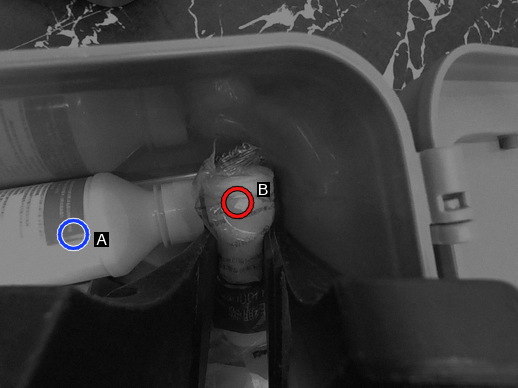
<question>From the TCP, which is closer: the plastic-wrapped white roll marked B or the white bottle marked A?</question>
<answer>Should be the plastic-wrapped white roll.</answer>
